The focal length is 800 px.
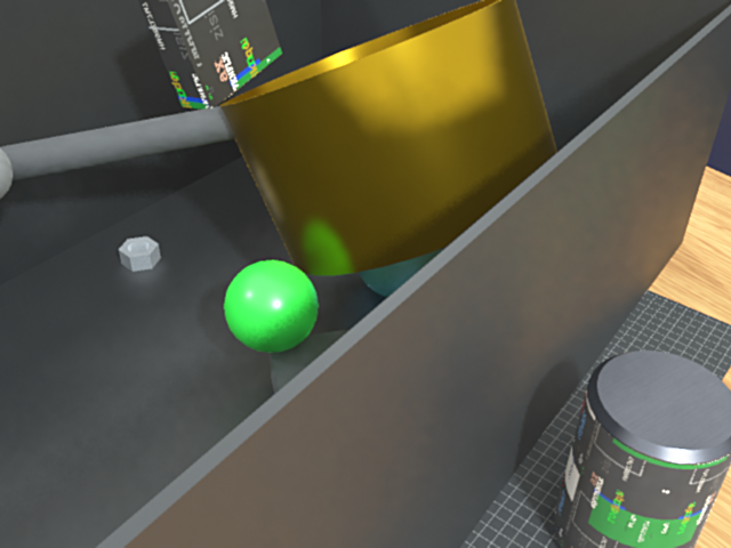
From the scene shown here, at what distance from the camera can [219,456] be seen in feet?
0.666

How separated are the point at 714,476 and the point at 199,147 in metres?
0.523

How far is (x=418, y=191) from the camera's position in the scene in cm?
44.6

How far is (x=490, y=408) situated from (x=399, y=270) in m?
0.198

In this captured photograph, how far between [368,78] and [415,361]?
0.198 metres

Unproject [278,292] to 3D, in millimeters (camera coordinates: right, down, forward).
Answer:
(-51, 11, 470)

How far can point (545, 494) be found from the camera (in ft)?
1.518

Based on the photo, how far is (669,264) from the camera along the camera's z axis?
25.78 inches

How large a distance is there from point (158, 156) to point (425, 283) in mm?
481

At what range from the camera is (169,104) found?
679mm

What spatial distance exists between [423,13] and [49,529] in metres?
0.521

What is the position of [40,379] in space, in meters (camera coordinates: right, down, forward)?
(-0.211, 0.069, 0.530)

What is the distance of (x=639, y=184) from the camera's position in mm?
464

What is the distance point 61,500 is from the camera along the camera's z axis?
454 millimetres

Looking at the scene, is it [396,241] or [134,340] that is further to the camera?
[134,340]

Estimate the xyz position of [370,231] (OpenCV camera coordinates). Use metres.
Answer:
(0.003, -0.025, 0.459)

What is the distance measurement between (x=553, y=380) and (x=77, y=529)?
0.916ft

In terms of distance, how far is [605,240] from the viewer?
448 millimetres

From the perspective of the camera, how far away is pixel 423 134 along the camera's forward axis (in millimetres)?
437
